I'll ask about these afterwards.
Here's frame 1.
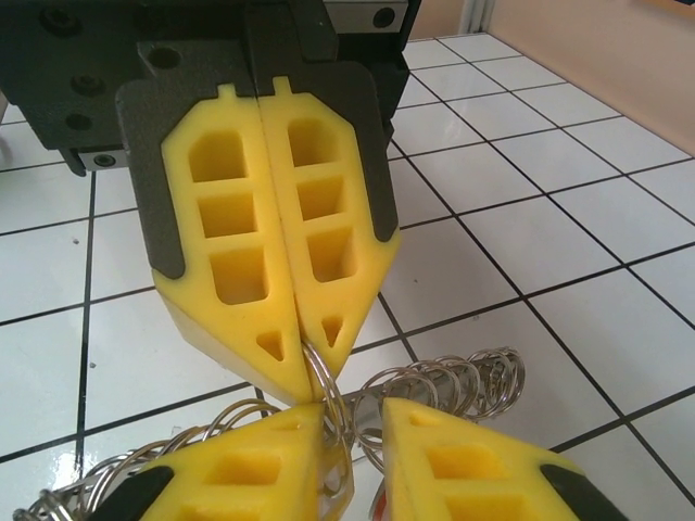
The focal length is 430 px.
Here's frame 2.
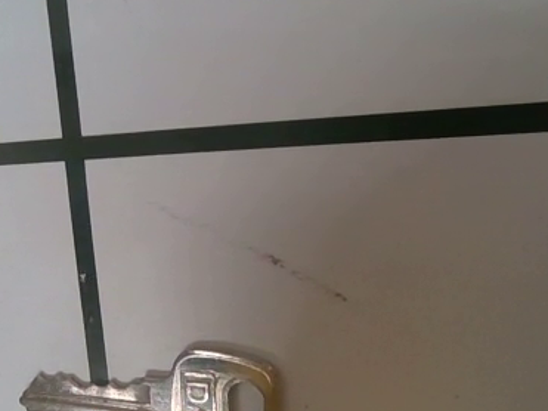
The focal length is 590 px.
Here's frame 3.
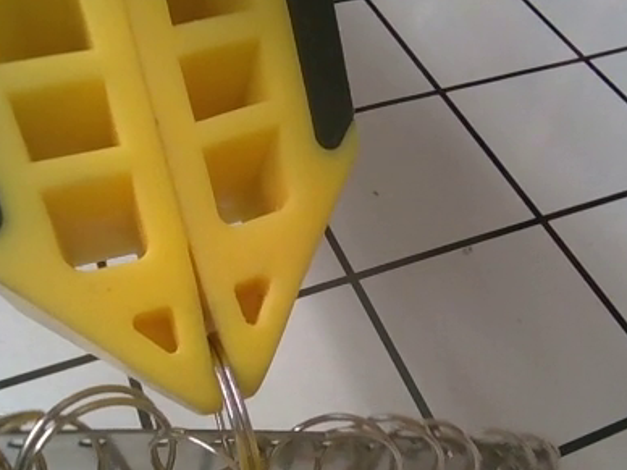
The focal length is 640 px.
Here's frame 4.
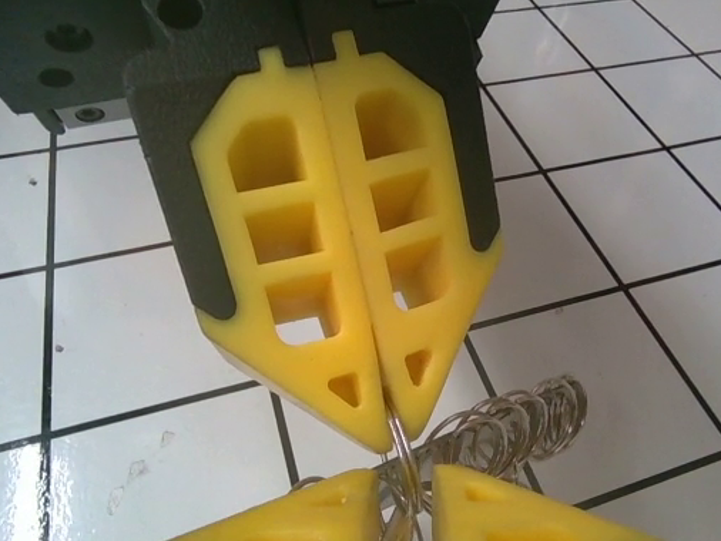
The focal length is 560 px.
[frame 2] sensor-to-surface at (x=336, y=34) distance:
3.5 inches.
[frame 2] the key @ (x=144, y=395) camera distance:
4.1 inches.
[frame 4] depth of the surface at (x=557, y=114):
16.1 inches.
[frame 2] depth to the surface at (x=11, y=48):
4.0 inches.
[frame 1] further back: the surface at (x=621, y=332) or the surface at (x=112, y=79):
The surface at (x=621, y=332).
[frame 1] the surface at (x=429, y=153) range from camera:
17.8 inches.
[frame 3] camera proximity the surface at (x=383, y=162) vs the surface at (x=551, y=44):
The surface at (x=383, y=162).
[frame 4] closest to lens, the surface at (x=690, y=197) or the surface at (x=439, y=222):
The surface at (x=439, y=222).
